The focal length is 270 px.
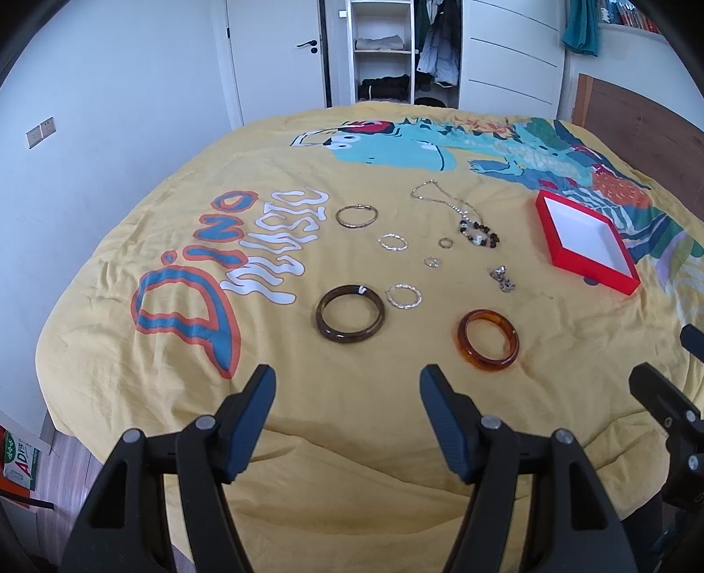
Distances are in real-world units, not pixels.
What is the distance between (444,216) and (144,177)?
5.465 feet

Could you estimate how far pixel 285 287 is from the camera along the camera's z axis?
321mm

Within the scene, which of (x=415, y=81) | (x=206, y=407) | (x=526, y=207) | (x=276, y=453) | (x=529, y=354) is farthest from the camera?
(x=415, y=81)

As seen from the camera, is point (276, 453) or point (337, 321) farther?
point (337, 321)

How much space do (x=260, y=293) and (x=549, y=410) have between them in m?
0.35

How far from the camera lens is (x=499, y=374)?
24.0 cm

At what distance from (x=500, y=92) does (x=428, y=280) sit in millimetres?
1690

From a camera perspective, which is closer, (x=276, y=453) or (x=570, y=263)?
(x=276, y=453)

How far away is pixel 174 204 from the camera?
1.745ft

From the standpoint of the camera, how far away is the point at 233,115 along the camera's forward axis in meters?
1.93

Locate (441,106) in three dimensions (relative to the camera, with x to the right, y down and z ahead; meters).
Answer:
(0.692, -1.396, 1.697)

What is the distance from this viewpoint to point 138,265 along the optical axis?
0.38 m

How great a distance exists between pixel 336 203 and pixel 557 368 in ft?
1.39

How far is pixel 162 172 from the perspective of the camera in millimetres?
1321

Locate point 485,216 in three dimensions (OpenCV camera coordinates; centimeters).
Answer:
(23.8, -12.7, 43.7)

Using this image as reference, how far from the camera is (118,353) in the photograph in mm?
255

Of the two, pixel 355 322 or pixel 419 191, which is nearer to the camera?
pixel 355 322

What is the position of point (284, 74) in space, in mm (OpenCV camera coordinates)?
(-511, -1653, 1602)

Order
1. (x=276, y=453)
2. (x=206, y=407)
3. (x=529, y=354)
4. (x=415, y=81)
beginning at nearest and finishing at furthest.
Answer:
(x=276, y=453) → (x=206, y=407) → (x=529, y=354) → (x=415, y=81)

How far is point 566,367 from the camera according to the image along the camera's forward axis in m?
0.23

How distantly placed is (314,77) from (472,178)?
5.799ft

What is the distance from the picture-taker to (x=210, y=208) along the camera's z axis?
48.7cm

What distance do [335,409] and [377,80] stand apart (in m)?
1.90
